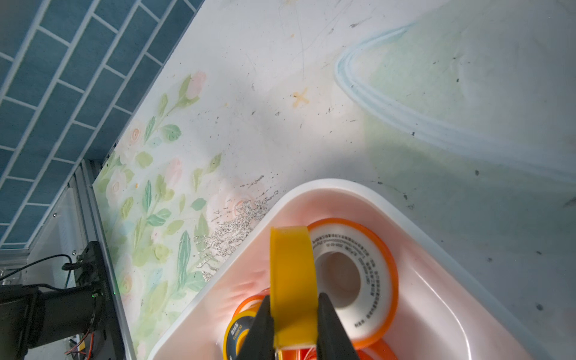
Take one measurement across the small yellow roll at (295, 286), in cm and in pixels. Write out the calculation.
Physical span ≈ 1.8 cm
Edge pixels: (269, 288), (316, 285)
Apparent span = √((316 - 269)² + (288 - 285)²) = 47 px
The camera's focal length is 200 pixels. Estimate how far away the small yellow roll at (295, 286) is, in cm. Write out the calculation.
Distance = focal length × physical span / apparent span = 200 × 1.8 / 47 = 7.7 cm
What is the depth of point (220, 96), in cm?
29.4
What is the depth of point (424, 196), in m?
0.160
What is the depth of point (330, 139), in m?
0.205
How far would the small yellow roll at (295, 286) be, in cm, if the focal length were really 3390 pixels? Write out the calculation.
Distance = focal length × physical span / apparent span = 3390 × 1.8 / 47 = 129.8 cm
